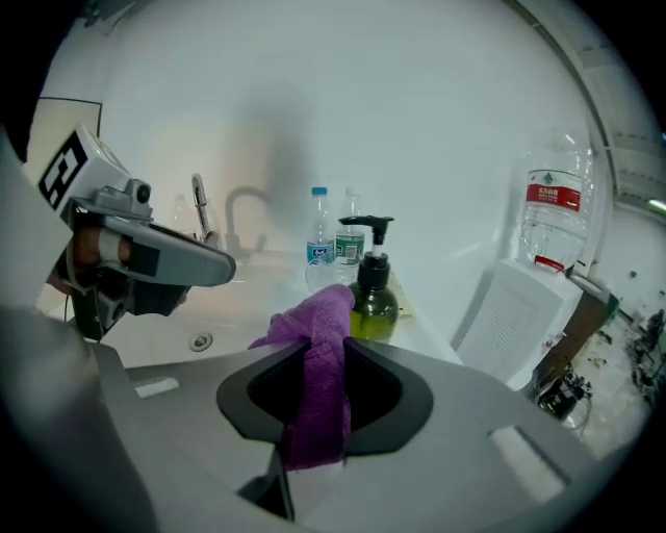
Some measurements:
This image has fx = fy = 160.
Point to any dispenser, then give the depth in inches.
(373, 298), 5.1 inches

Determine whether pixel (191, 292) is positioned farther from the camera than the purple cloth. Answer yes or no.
yes

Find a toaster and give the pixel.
toaster not found

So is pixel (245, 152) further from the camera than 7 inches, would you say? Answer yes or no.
yes

